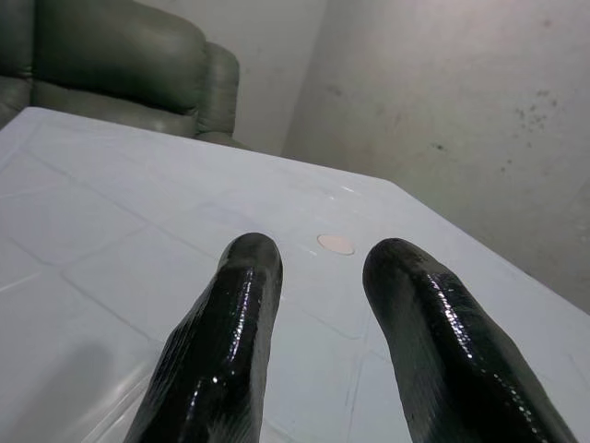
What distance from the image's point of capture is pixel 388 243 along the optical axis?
0.10m

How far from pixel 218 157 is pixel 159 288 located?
43.1cm

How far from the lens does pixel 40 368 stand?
7.49 inches

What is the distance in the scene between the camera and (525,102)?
905 mm

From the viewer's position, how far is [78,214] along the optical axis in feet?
1.13

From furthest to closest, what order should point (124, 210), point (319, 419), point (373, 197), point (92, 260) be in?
point (373, 197)
point (124, 210)
point (92, 260)
point (319, 419)

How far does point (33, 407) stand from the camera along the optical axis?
0.17m

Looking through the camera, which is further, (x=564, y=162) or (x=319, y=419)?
(x=564, y=162)

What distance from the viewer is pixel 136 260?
0.999 ft

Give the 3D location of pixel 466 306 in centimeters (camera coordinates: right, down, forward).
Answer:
(3.0, 1.6, 6.8)

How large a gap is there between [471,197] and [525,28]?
0.42 meters

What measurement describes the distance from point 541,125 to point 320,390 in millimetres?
898

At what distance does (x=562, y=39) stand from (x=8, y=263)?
3.544 ft

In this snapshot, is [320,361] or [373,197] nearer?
[320,361]

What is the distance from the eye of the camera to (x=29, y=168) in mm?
400

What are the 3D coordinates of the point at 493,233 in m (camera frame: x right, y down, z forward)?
(0.475, 0.035, 0.934)

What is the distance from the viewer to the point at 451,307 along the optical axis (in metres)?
0.07

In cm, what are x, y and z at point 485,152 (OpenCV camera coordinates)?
(47.4, -17.2, 97.4)

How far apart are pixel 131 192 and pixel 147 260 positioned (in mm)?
147

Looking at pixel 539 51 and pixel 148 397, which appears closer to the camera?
pixel 148 397

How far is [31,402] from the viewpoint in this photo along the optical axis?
173 mm

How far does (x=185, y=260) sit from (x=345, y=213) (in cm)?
32.7

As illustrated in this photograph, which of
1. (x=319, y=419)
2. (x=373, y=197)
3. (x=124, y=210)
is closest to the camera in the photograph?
(x=319, y=419)
